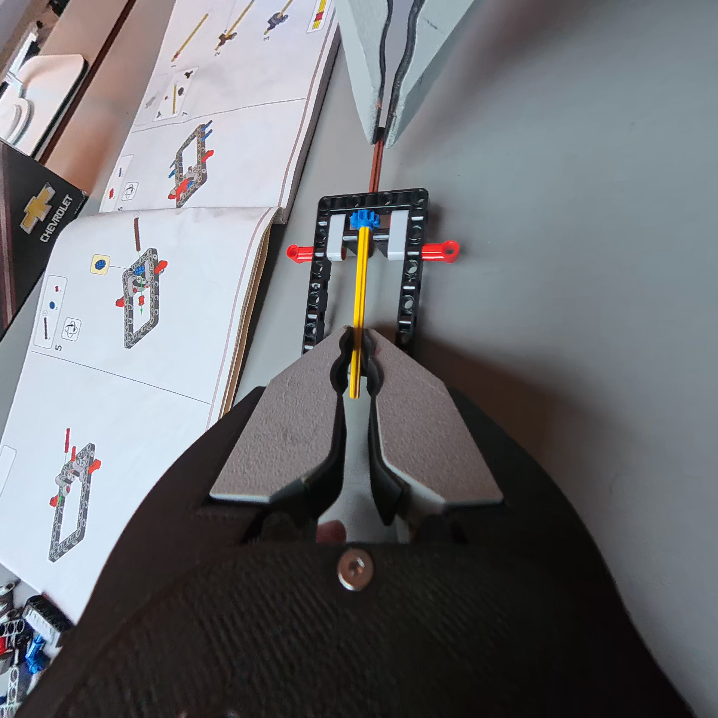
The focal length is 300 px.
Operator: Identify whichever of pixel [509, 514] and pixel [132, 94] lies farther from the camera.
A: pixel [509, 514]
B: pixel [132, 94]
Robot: B: pixel [132, 94]
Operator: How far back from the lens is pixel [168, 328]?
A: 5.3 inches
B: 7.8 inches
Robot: B: 7.8 inches
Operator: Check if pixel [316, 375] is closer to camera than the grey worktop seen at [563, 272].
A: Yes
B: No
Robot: A: Yes
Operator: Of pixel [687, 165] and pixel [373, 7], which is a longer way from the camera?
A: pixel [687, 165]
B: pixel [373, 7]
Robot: A: pixel [687, 165]
